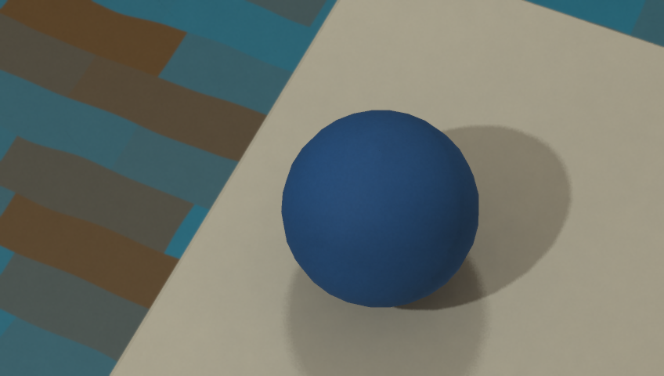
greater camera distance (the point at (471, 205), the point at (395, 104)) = point at (395, 104)
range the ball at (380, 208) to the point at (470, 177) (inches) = 1.5
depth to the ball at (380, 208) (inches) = 19.8
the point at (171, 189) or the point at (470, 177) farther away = point at (171, 189)
